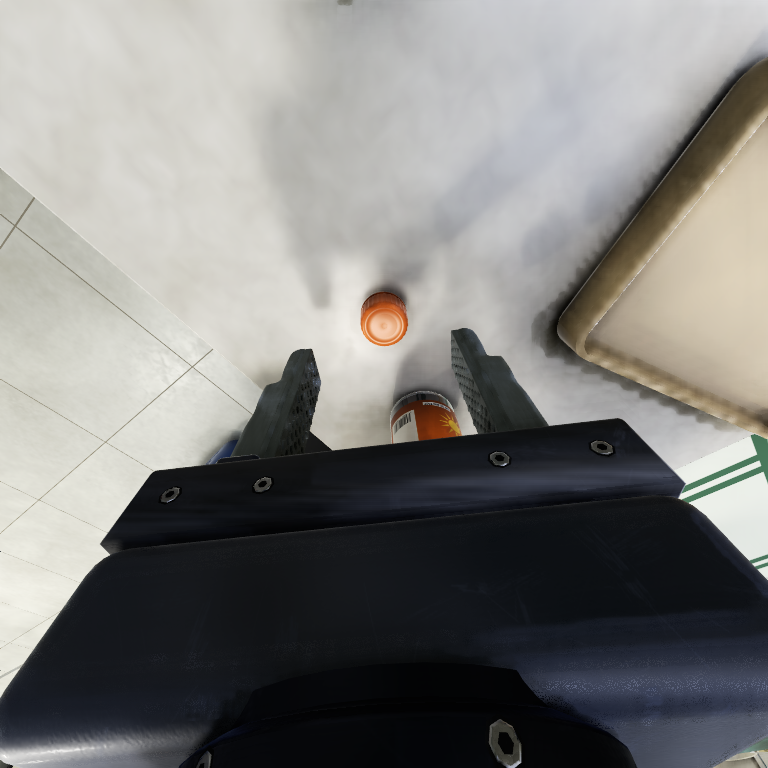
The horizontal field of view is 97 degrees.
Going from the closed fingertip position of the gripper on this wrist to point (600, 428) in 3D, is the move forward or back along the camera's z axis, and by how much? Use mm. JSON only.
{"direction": "back", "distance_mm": 90}

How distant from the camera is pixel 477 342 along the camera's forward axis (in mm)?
142

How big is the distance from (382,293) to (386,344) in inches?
1.15

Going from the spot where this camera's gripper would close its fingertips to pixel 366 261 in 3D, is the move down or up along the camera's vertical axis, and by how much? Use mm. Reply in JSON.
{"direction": "up", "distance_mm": 55}

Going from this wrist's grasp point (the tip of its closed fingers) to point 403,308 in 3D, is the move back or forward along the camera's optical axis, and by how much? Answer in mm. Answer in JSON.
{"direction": "forward", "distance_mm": 25}

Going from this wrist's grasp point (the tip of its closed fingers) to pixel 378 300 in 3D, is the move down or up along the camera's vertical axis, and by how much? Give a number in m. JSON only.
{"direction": "up", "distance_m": 0.033}

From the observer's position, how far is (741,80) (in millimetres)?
143

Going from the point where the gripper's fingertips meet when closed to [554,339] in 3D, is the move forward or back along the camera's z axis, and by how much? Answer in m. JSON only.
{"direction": "forward", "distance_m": 0.051}

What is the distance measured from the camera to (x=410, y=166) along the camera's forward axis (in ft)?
0.533

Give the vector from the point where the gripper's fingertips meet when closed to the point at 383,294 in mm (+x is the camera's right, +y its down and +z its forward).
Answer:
(0, -38, 28)

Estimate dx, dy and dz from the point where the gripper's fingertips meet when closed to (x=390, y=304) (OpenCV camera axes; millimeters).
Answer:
(4, -30, 19)

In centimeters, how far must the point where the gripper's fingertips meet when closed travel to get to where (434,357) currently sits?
6.6

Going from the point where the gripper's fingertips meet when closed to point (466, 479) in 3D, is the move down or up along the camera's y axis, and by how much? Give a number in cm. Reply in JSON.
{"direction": "down", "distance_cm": 3.2}

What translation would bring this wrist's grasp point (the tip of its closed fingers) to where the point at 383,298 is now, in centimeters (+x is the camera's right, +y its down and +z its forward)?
(0.0, -3.4, 2.3)

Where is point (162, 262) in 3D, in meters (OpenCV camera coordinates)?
(-0.121, -0.066, 0.184)

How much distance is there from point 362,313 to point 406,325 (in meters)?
0.025

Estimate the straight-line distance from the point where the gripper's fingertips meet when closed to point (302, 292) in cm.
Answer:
6.9

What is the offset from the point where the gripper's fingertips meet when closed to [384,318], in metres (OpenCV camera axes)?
(0.001, -0.023, 0.022)

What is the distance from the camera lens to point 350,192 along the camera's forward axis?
0.551 feet

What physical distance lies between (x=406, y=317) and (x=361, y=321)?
2.5 centimetres
